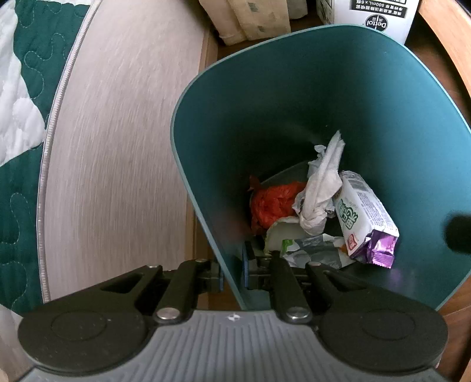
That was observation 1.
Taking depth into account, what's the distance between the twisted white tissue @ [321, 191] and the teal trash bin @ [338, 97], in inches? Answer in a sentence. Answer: In the real scene, the twisted white tissue @ [321, 191] and the teal trash bin @ [338, 97] are separated by 4.3 inches, point to point.
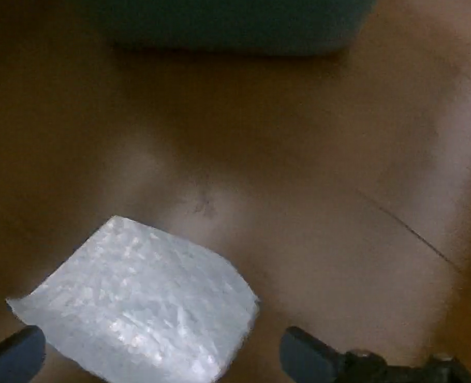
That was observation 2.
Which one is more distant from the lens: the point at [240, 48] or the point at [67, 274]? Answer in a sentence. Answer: Given the point at [240, 48] and the point at [67, 274], the farther one from the lens is the point at [240, 48].
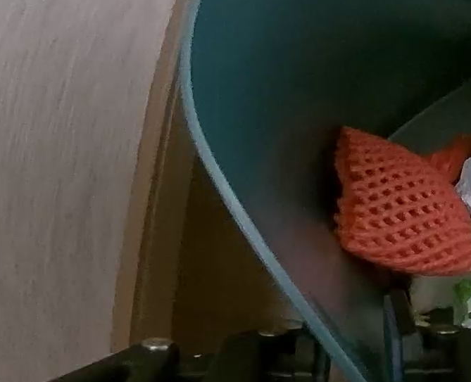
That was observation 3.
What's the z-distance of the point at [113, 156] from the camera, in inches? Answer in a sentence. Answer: The point at [113, 156] has a depth from the camera of 13.8 inches.
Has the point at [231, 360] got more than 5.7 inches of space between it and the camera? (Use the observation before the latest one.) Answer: yes
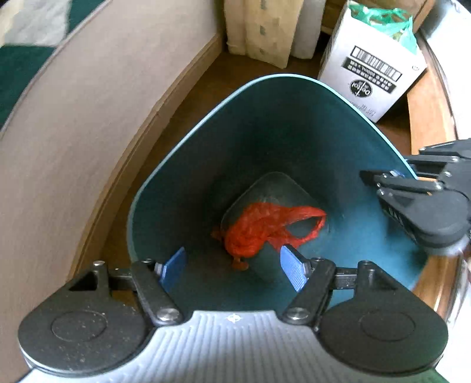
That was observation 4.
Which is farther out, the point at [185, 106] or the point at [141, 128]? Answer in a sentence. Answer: Between the point at [185, 106] and the point at [141, 128], the object deeper in the scene is the point at [185, 106].
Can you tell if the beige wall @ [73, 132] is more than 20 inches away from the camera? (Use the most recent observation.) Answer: no
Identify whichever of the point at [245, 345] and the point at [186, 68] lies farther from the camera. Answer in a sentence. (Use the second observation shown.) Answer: For the point at [245, 345] versus the point at [186, 68], the deeper object is the point at [186, 68].
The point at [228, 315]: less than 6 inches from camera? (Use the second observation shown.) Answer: no
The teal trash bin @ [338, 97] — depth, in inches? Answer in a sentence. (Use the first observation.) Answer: The teal trash bin @ [338, 97] is at a depth of 8.1 inches.
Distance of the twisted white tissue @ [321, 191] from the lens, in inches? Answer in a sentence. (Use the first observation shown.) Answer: The twisted white tissue @ [321, 191] has a depth from the camera of 9.6 inches.
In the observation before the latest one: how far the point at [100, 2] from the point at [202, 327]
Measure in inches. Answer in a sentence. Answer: The estimated distance from the point at [202, 327] to the point at [100, 2] is 10.5 inches.
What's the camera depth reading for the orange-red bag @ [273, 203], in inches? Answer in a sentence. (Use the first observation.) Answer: The orange-red bag @ [273, 203] sits 12.1 inches from the camera.
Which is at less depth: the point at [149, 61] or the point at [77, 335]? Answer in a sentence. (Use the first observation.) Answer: In the comparison between the point at [149, 61] and the point at [77, 335], the closer to the camera is the point at [77, 335].
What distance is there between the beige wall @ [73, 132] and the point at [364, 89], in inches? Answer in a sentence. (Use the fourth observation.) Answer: The actual distance between the beige wall @ [73, 132] and the point at [364, 89] is close to 24.8 inches.
